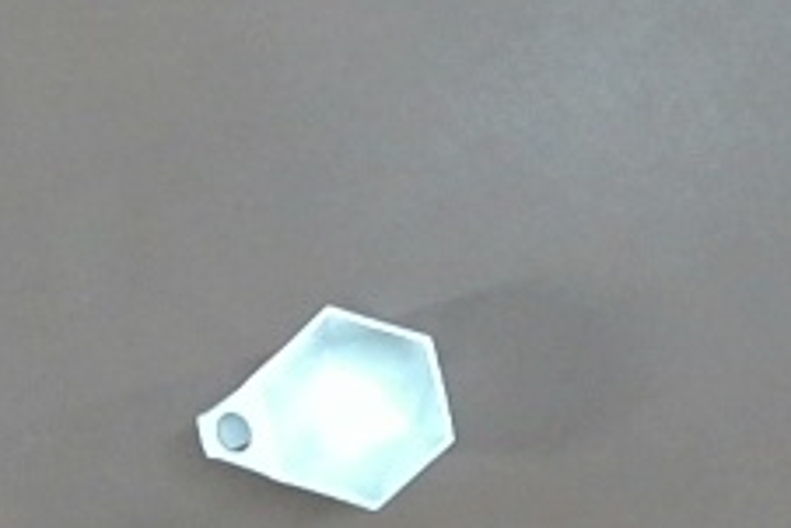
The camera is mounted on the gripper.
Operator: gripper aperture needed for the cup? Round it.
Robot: 0.10 meters
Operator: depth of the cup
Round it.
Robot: 0.63 meters
